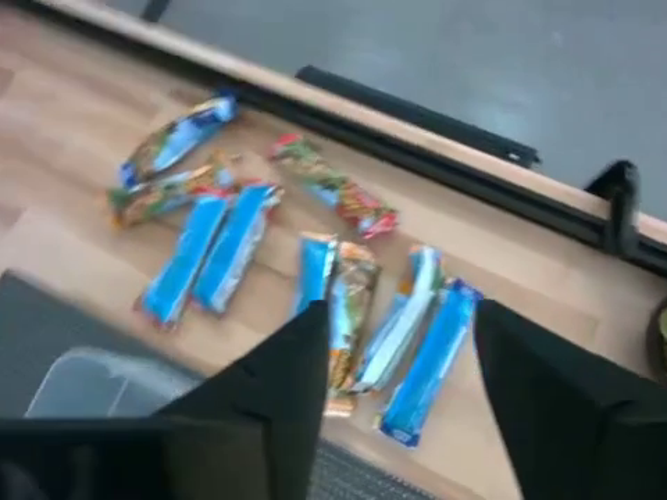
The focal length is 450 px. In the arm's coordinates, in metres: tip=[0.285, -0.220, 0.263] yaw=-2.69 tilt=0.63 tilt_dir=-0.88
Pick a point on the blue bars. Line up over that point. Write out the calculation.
Blue bars: at (421, 353)
Where the gripper would land: (437, 351)
Gap right in the image ≈ -0.013 m
Gap up in the image ≈ -0.001 m
Image right, in the arm's axes = (cos(yaw), sin(yaw)) = (cos(-2.69), sin(-2.69)) = (-0.900, -0.436)
Image up, in the arm's axes = (-sin(yaw), cos(yaw)) = (0.436, -0.900)
Move = gap right × image right + gap up × image up = -0.013 × (-0.900, -0.436) + (-0.001) × (0.436, -0.900) = (0.011, 0.007) m
New position = tip + move = (0.285, -0.220) + (0.011, 0.007) = (0.296, -0.213) m
Distance to move = √(0.011² + 0.007²) = 0.013 m
Already lined up (within 0.02 m)? 0.013 < 0.02, so yes
